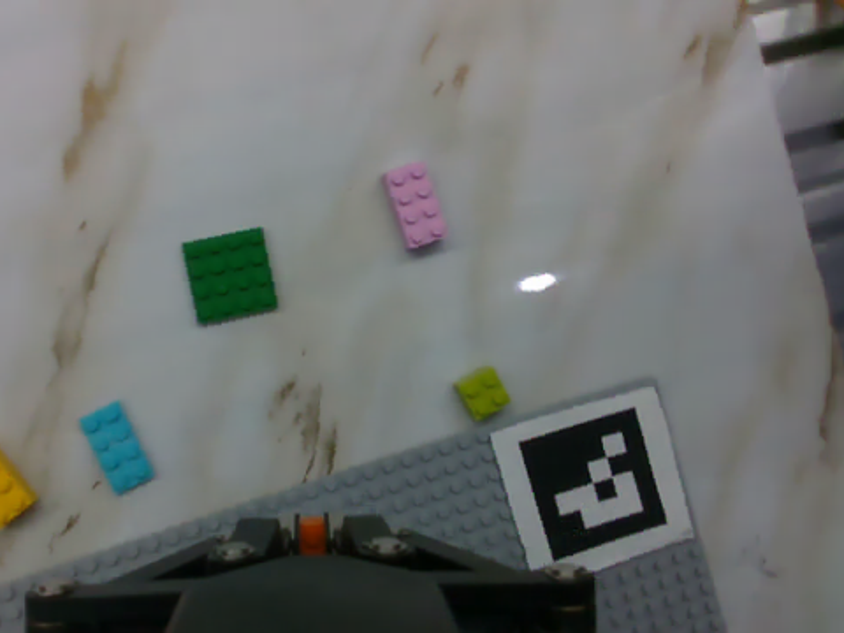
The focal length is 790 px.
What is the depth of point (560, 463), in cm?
32.2
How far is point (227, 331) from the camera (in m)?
0.312
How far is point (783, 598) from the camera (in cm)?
33.6
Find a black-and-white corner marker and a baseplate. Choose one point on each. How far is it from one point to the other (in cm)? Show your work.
Black-and-white corner marker: at (588, 458), depth ≈ 32.4 cm
Baseplate: at (431, 486), depth ≈ 31.9 cm
Offset in the image plane ≈ 6.5 cm
Depth offset = 32.4 − 31.9 = 0.5 cm
Straight-line distance = √(offset in the image plane² + depth offset²) = √(6.5² + 0.5²) = 6.5 cm
